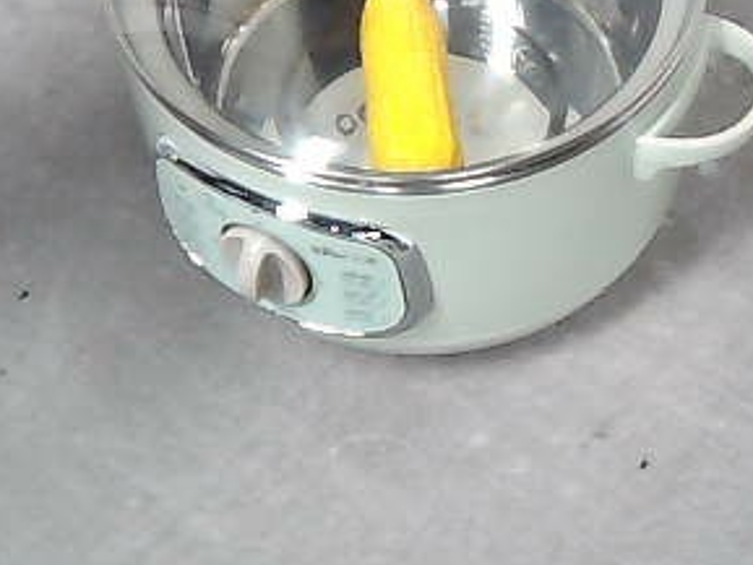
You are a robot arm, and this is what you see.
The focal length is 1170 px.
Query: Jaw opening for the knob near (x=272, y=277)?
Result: 37 mm
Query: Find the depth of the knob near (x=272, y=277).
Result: 460 mm
